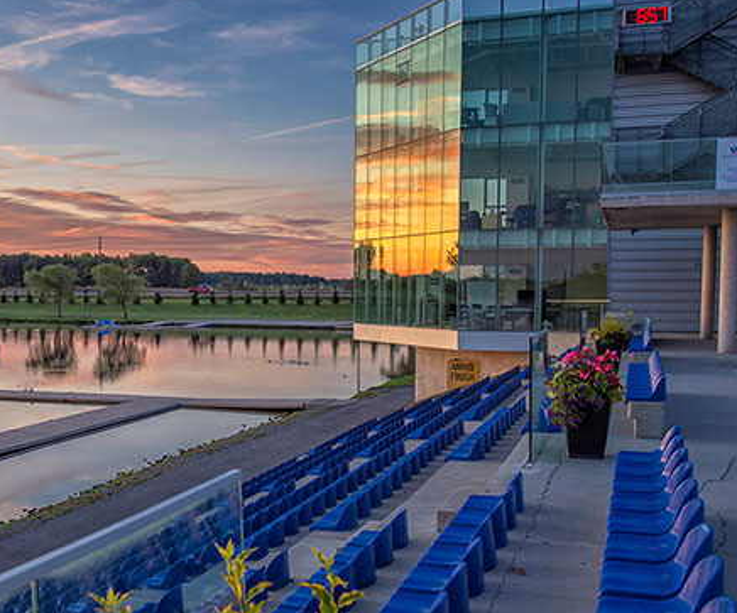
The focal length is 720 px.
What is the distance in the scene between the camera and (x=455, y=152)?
28.7 meters

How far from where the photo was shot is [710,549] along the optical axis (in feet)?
13.5

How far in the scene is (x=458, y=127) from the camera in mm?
28666

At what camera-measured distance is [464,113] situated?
28567mm

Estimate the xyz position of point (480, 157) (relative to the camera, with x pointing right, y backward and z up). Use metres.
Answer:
(4.48, -28.45, 5.92)

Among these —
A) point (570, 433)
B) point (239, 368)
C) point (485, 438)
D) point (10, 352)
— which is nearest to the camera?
point (570, 433)

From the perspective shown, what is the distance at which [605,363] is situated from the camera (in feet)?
30.9

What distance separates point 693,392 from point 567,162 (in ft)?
52.1

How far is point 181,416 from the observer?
36490 millimetres

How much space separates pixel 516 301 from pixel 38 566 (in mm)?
26520

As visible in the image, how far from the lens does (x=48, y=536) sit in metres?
17.3

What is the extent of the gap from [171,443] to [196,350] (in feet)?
136

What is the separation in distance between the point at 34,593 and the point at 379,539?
394 centimetres

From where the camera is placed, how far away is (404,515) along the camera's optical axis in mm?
7169

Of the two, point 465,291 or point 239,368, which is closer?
point 465,291

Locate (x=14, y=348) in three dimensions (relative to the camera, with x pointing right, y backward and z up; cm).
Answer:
(-3400, -7184, -404)

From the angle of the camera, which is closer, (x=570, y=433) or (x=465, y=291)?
(x=570, y=433)

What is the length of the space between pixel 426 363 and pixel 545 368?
20933 mm

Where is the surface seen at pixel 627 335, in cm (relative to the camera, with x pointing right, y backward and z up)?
(674, -1842, -75)

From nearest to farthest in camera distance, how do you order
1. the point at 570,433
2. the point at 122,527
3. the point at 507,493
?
the point at 122,527
the point at 507,493
the point at 570,433

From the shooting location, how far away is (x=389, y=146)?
31878mm

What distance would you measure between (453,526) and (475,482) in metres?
3.13

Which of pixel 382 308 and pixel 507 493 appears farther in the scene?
pixel 382 308
